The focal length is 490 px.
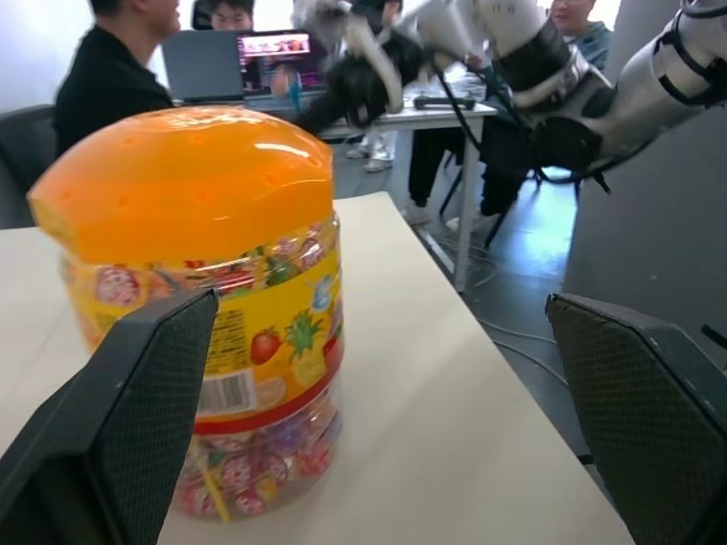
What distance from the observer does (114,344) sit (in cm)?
6.9

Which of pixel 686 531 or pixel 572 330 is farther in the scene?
pixel 572 330

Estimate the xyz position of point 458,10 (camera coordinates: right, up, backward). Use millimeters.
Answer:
(73, 202, -375)

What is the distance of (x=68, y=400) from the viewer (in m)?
0.060

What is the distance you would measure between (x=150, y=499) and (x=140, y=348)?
2.1 cm

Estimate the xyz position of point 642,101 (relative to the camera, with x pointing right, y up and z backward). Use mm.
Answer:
(216, 133, -380)

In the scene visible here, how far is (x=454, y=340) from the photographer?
17.01 inches

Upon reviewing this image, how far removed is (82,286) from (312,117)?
0.849ft

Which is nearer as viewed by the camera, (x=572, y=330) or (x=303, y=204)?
(x=572, y=330)

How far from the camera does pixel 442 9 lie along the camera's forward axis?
375 millimetres

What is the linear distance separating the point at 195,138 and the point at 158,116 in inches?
1.35

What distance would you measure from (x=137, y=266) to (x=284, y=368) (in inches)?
3.07

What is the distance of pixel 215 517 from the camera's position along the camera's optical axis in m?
0.272

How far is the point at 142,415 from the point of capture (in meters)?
0.065

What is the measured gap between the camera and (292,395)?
23.1cm

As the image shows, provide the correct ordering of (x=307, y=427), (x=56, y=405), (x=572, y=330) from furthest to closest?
(x=307, y=427), (x=572, y=330), (x=56, y=405)

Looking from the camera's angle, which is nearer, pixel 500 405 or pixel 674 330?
pixel 674 330

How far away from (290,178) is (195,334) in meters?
0.113

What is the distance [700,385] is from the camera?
0.211 ft

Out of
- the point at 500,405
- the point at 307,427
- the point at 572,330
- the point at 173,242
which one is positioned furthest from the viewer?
the point at 500,405

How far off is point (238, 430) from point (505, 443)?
0.611ft

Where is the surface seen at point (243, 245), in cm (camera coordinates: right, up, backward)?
(-4.6, 1.0, -18.5)

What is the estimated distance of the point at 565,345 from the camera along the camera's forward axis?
99 millimetres
